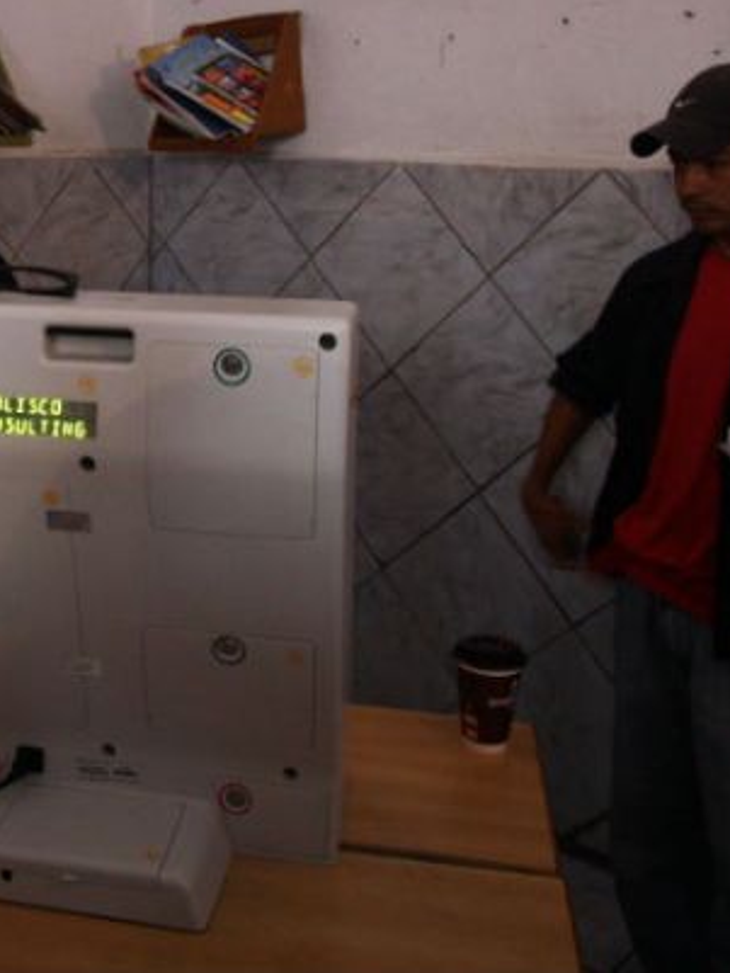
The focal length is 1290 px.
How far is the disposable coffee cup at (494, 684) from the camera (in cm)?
152.8
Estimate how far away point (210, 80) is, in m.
2.812
